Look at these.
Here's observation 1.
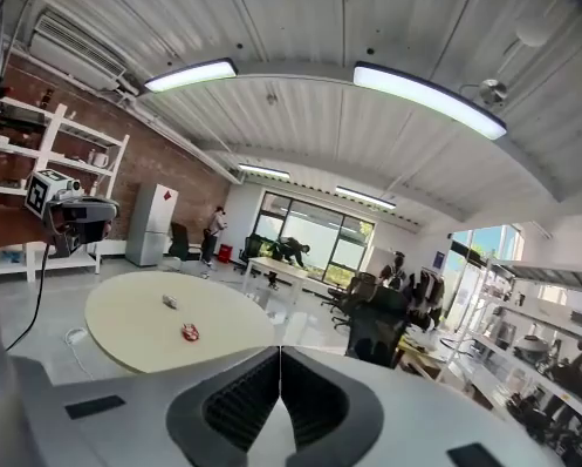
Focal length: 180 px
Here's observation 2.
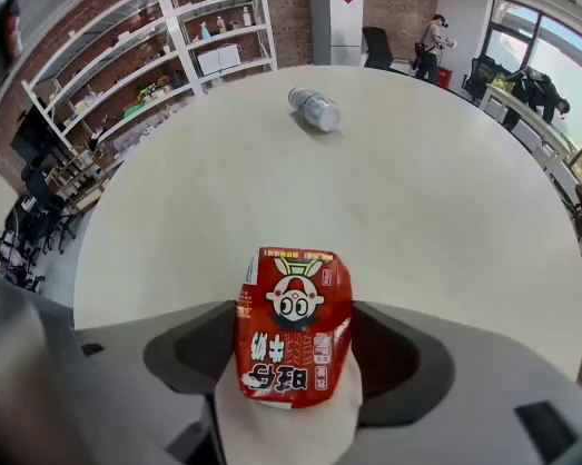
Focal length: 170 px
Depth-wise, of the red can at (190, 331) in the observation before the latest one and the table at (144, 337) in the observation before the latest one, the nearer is the table.
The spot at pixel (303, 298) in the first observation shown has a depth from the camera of 15.2 ft.
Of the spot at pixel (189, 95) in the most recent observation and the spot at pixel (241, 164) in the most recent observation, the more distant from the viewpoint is the spot at pixel (189, 95) in the most recent observation.
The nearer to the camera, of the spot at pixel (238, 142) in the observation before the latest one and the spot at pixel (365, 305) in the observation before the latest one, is the spot at pixel (365, 305) in the observation before the latest one.
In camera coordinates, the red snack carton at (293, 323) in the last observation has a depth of 0.3 ft.
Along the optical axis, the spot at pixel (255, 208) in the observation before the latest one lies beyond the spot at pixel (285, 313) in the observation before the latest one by 8.3 ft.
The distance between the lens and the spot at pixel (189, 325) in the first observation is 2.3 ft.
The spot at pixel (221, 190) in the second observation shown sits 0.7 ft from the camera.
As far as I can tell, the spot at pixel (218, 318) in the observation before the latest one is 3.0 ft from the camera.
